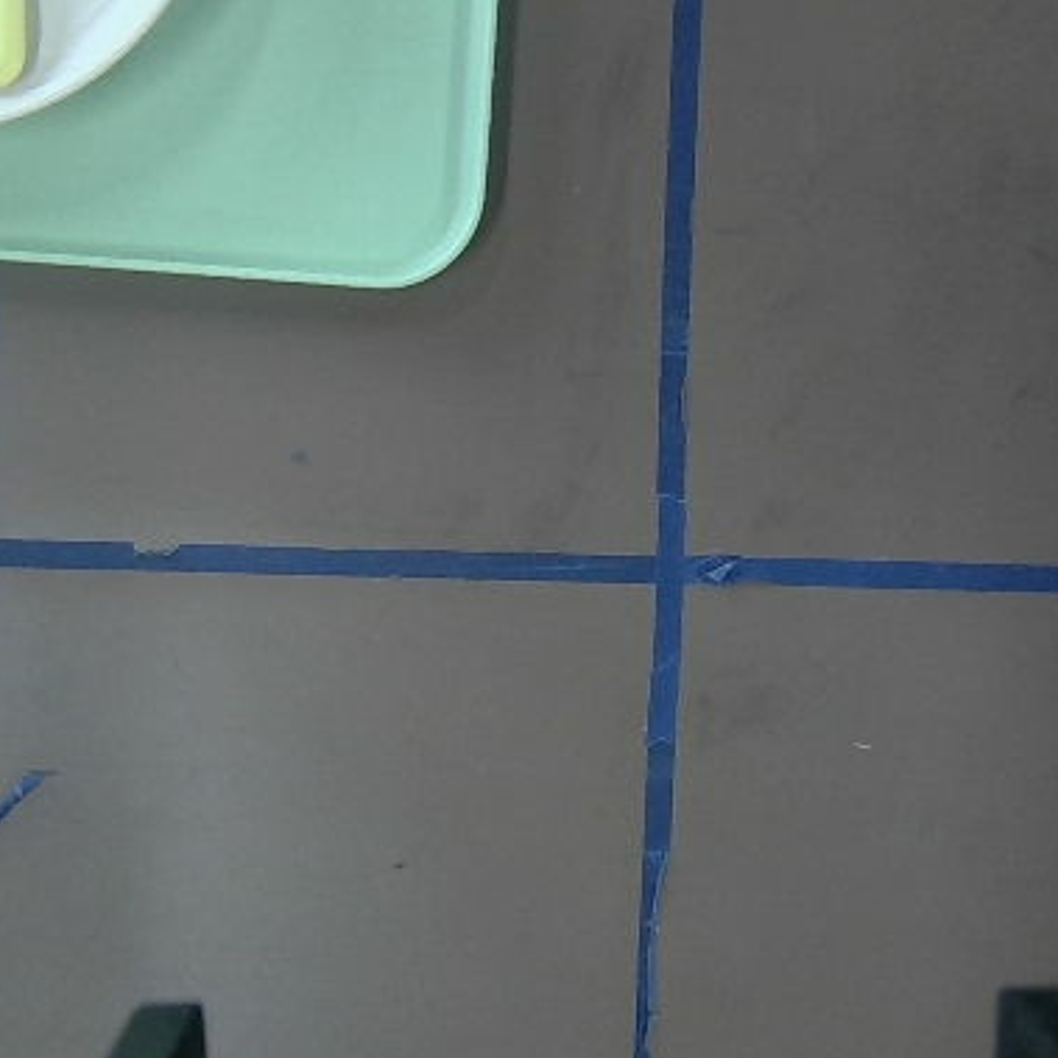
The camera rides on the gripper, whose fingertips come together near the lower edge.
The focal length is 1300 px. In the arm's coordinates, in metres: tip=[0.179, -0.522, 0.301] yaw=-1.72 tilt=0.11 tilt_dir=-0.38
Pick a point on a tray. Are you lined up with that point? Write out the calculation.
Tray: pixel (297, 124)
Spot straight below the gripper: (518, 727)
Offset right in the image ≈ -0.073 m
Offset up in the image ≈ 0.211 m
Image right, in the arm's axes = (cos(yaw), sin(yaw)) = (cos(-1.72), sin(-1.72)) = (-0.149, -0.989)
Image up, in the arm's axes = (-sin(yaw), cos(yaw)) = (0.989, -0.149)
Move = offset right × image right + offset up × image up = -0.073 × (-0.149, -0.989) + 0.211 × (0.989, -0.149) = (0.220, 0.041) m
New position = tip + move = (0.179, -0.522) + (0.220, 0.041) = (0.399, -0.481) m
Distance to move = √(0.220² + 0.041²) = 0.224 m
Lined up (within 0.02 m)? 0.224 ≥ 0.02, so no
